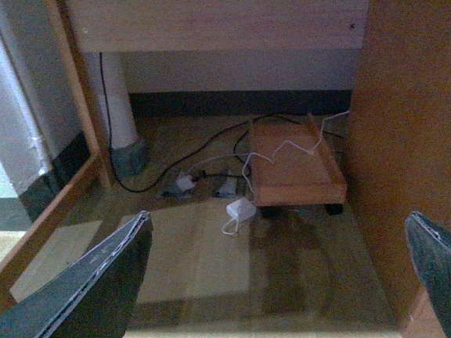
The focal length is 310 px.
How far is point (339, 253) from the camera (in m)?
0.762
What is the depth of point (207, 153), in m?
1.151
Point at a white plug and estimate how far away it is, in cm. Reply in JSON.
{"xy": [240, 210], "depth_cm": 86.6}
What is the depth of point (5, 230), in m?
0.802
